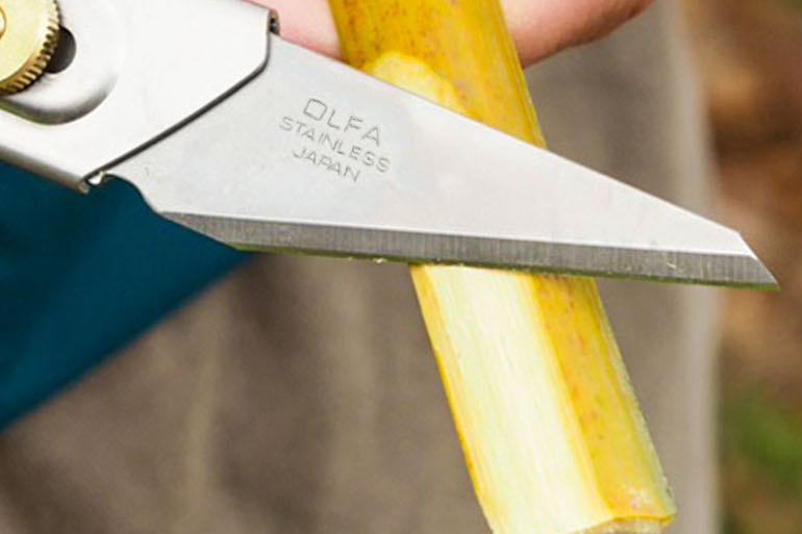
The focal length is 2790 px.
distance the yellow bamboo stick located at (x=482, y=319) to the stainless steel blade located at (x=411, y=187)	0.6 inches
